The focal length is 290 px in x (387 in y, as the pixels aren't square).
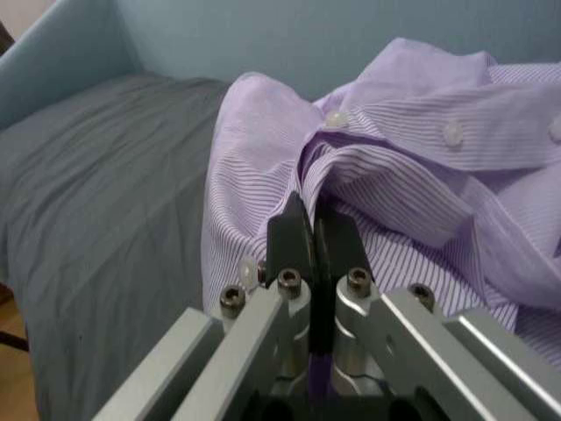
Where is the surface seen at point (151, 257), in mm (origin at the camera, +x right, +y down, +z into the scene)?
(-142, 39, 319)

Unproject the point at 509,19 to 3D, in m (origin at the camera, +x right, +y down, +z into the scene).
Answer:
(0.327, -0.203, 0.398)

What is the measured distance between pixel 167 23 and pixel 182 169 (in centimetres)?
70.8

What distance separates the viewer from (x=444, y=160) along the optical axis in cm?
15.1

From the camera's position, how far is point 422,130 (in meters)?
0.155

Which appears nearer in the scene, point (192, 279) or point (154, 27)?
point (192, 279)

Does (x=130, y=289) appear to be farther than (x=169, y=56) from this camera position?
No

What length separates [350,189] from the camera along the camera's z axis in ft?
0.459

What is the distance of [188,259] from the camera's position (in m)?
0.302

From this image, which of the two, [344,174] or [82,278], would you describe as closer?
[344,174]

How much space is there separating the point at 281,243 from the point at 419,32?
0.498 m

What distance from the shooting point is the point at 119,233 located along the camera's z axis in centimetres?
35.9

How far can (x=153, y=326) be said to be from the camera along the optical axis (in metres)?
0.269

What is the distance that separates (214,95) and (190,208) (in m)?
0.410

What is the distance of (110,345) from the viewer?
0.277m

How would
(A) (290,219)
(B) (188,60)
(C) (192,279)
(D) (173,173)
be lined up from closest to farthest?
(A) (290,219) < (C) (192,279) < (D) (173,173) < (B) (188,60)

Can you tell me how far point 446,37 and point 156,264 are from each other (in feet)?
1.640

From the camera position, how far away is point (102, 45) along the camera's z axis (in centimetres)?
102.1

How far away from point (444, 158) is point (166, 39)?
106.1cm

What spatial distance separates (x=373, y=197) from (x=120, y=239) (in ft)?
1.064

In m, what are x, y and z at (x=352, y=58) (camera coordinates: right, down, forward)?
(0.152, -0.233, 0.575)

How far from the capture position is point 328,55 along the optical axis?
609 millimetres

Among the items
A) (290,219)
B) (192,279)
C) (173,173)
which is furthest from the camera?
(173,173)
